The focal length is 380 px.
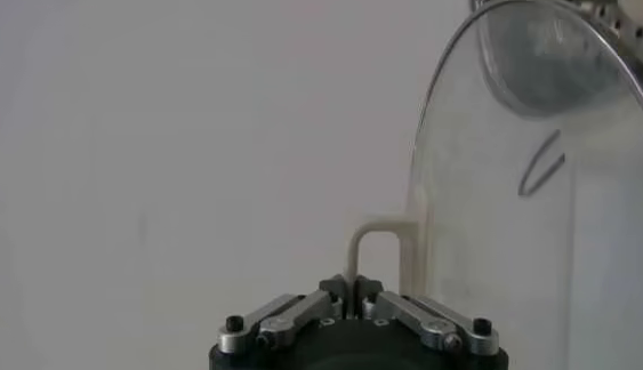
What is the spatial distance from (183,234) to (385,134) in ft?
1.02

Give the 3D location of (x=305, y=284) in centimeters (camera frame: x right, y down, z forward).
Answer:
(-2.2, 13.8, 51.6)

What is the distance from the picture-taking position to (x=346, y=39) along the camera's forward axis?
0.50 m

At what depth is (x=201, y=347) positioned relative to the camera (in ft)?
1.74

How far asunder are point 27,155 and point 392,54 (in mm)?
523

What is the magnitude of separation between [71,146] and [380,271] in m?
0.46

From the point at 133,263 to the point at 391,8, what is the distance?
0.50 m

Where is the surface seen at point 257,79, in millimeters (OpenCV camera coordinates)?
(-84, -139, 502)

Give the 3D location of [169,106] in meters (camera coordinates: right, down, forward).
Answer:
(-0.204, -0.105, 0.510)

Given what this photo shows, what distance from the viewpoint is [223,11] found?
19.67 inches

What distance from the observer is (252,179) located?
510 millimetres

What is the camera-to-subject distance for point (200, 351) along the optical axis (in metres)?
0.53

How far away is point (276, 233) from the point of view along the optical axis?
0.51 meters

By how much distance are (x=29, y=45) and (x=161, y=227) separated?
0.31 meters

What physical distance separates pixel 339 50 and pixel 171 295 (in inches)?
16.10

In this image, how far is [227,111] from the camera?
0.51 meters

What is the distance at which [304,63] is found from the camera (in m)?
0.50

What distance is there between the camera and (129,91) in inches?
20.16
